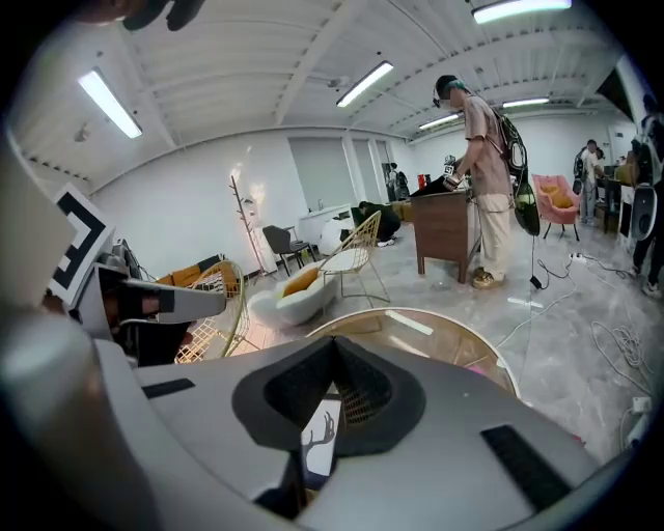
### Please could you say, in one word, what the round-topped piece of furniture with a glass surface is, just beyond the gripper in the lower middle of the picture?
Table

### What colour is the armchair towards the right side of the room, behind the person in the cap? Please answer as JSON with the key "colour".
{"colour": "pink"}

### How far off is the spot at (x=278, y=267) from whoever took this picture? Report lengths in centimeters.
Around 299 cm.

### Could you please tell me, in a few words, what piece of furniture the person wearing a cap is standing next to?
A brown wooden desk

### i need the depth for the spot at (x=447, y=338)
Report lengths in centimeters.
Around 37 cm.

